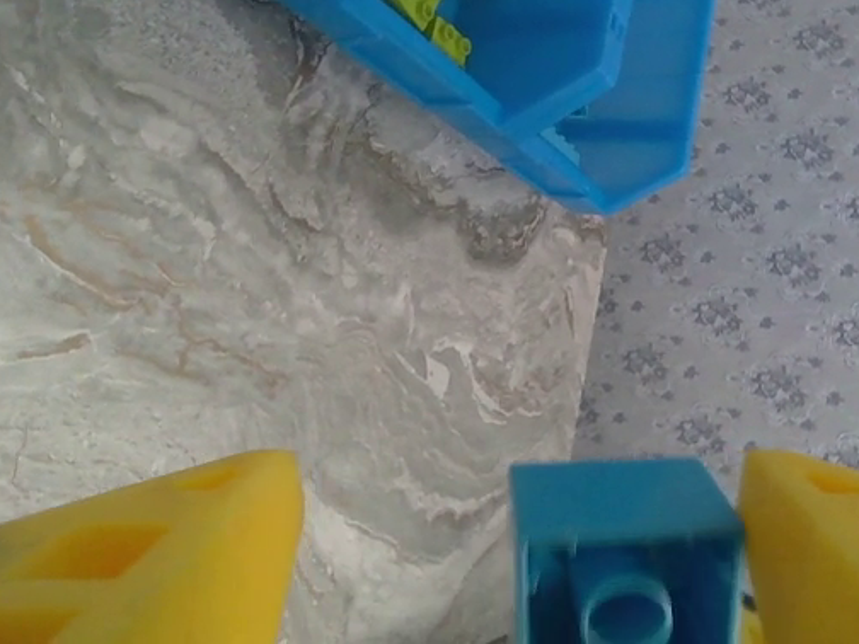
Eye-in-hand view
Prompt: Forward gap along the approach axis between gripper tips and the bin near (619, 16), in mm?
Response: 325

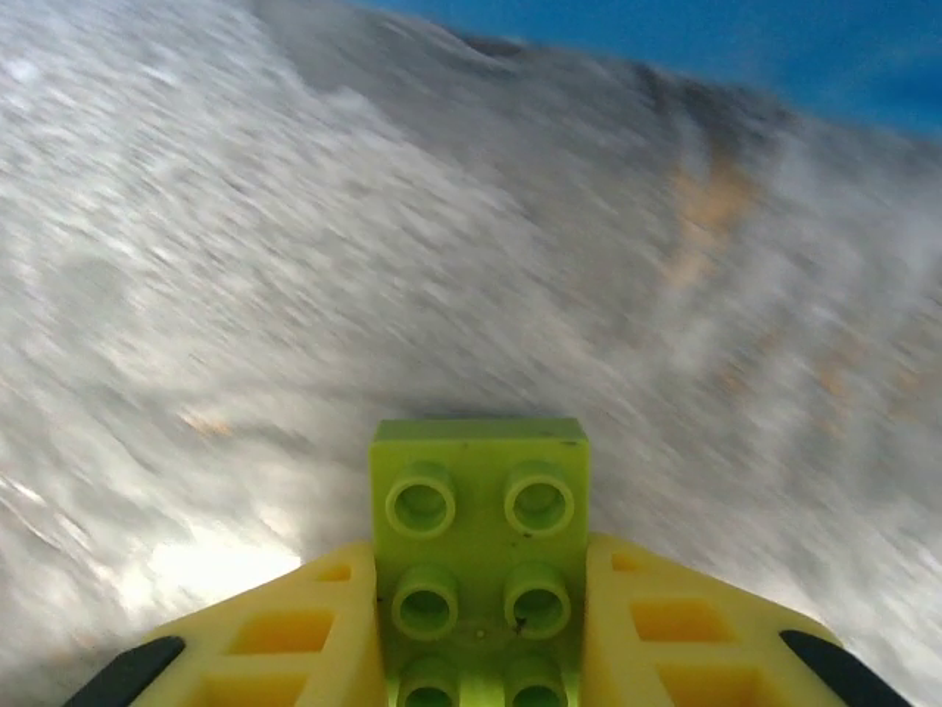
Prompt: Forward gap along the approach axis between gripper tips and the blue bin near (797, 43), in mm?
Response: 28

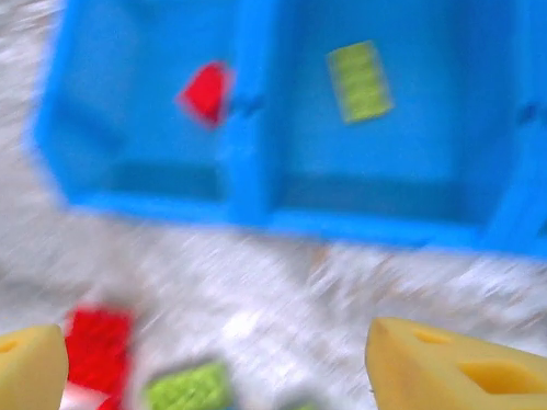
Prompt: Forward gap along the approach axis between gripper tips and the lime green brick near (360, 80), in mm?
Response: 273

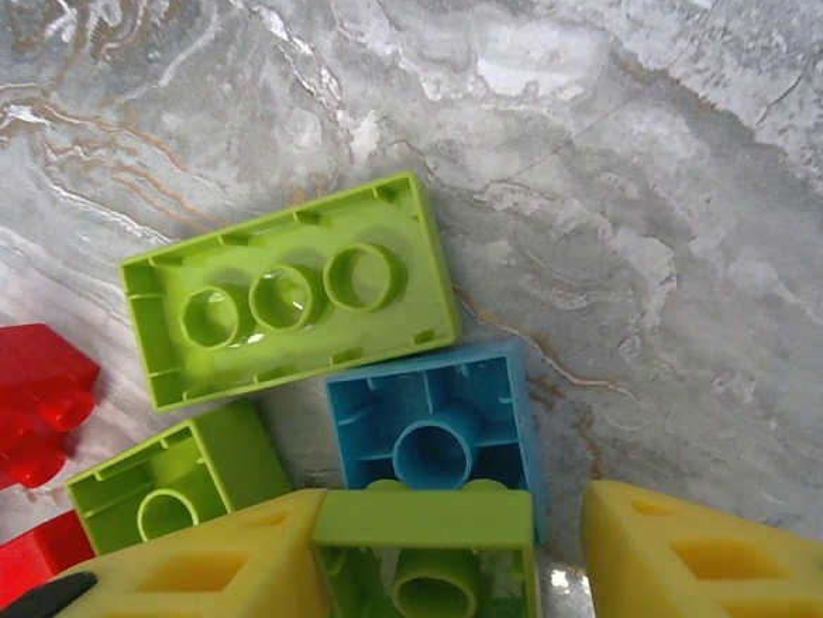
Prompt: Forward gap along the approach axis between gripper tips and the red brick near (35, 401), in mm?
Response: 23

